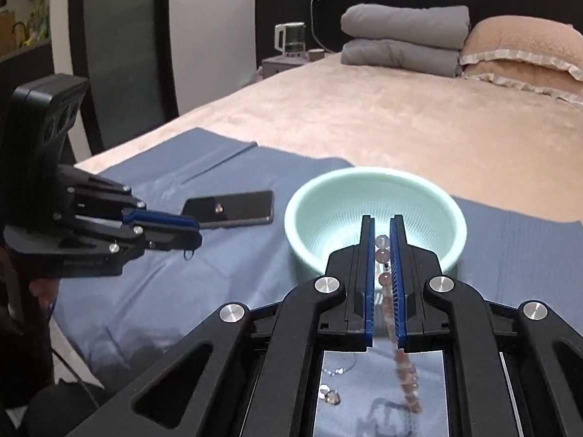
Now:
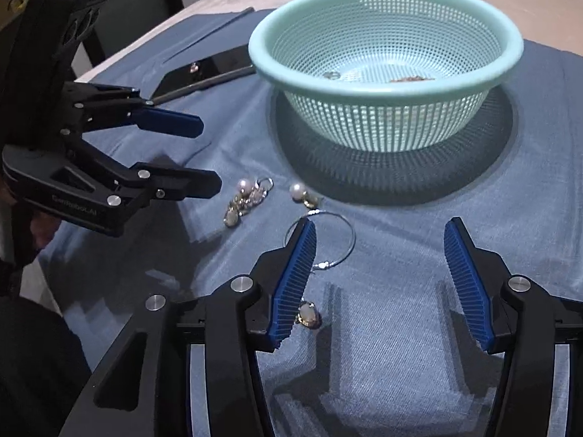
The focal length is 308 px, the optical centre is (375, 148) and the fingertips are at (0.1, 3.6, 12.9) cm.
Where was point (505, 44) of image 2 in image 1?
[455, 232]
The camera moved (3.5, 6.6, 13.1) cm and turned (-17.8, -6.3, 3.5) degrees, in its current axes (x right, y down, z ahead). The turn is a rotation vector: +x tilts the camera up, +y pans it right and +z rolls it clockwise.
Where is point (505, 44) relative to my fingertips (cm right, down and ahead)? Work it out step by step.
In image 1: (455, 232)
Lens distortion: too large to triangulate
Estimated depth ≈ 20.4 cm
Right of the camera ≈ 9.7 cm
Down from the camera ≈ -7.7 cm
Offset = (right, down, depth) - fingertips = (9.7, -7.7, 20.4) - (0.1, 3.6, 12.9) = (9.6, -11.3, 7.5) cm
Between the fingers? no
